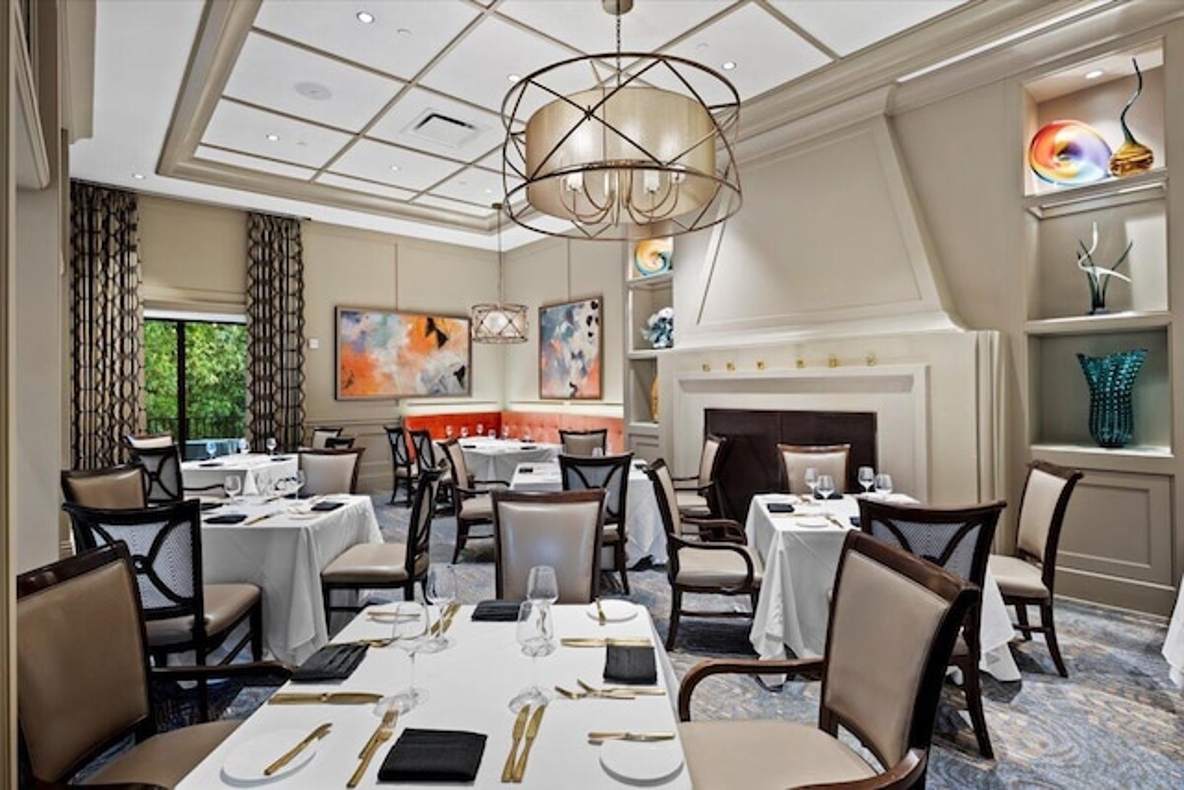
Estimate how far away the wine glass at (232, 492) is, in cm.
379.1
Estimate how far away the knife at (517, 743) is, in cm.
122.8
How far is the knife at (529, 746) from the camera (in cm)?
126.6
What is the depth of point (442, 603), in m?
1.732
